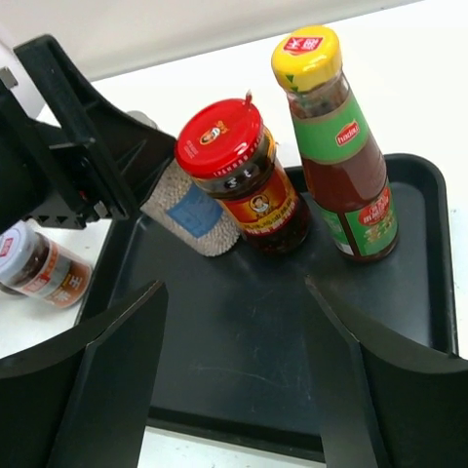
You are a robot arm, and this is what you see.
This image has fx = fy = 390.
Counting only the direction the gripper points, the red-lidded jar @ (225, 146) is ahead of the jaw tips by 12 centimeters.
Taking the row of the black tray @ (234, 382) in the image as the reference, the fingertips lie above it.
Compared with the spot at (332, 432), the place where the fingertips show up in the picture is higher.
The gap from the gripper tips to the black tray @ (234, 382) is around 19 centimeters.
